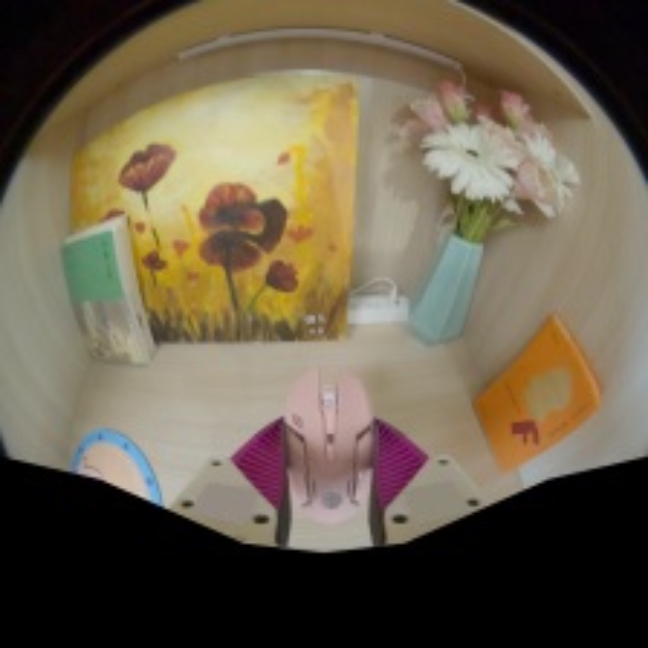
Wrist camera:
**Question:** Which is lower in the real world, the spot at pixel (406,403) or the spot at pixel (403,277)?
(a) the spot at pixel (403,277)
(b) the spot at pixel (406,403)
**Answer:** b

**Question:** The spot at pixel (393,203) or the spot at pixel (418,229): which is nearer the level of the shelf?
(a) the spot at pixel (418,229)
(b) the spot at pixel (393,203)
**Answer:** a

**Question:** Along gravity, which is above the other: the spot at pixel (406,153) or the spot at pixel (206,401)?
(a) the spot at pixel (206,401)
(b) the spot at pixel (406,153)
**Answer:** b

